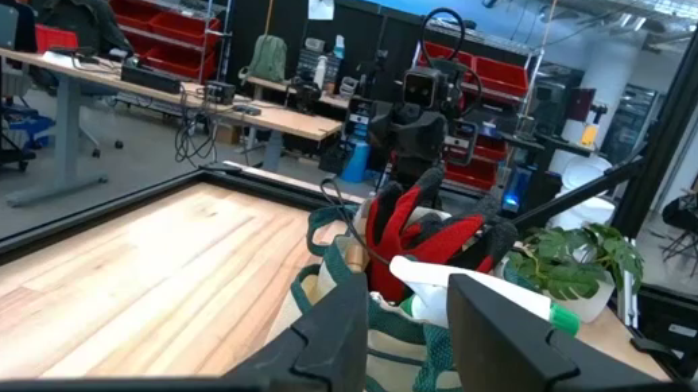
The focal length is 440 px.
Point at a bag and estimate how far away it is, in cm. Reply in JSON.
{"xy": [266, 68], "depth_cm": 425.5}
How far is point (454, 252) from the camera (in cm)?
33.0
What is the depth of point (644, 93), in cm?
429.8
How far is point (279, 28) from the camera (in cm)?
449.1
